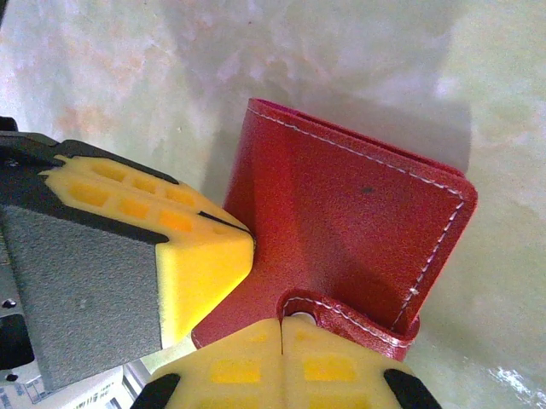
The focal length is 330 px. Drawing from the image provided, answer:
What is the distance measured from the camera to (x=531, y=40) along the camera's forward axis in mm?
78

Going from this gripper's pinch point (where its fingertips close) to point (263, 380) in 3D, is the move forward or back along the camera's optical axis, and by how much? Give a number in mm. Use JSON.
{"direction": "back", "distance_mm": 31}

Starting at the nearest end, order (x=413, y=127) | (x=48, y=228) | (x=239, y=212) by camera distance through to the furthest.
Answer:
(x=48, y=228) < (x=413, y=127) < (x=239, y=212)

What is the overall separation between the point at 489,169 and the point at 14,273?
0.393 ft

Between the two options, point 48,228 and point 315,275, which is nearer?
point 48,228

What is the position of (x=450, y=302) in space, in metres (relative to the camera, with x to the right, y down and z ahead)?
(0.051, 0.029, 0.097)

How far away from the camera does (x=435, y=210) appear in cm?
8.1

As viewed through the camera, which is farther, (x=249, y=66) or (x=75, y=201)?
(x=249, y=66)

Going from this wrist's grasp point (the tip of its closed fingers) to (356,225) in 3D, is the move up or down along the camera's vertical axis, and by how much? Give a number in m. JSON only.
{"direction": "up", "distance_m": 0.031}

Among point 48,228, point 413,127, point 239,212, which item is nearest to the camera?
point 48,228

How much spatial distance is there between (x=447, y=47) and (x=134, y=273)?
102mm

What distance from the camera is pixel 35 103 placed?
24.9 cm

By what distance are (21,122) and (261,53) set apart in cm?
25.1

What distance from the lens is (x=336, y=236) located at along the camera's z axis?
97mm

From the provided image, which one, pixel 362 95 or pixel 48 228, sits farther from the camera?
pixel 362 95

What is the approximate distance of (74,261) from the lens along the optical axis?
0.258 ft

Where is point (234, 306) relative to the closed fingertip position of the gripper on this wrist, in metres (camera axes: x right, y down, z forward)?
(-0.017, 0.002, 0.032)

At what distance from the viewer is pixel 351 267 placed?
0.095 m

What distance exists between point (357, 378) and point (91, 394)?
0.201 metres

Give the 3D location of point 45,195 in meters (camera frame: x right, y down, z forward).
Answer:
(-0.055, -0.002, 0.079)

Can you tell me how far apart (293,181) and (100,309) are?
0.212 feet

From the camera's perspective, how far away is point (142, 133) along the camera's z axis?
0.569ft

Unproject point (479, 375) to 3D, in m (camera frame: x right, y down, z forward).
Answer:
(0.059, 0.049, 0.095)

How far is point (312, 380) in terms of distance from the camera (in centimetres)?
6.4

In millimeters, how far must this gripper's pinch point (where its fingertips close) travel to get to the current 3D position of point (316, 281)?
20

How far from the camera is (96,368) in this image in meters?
0.093

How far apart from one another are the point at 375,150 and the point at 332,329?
2.06 inches
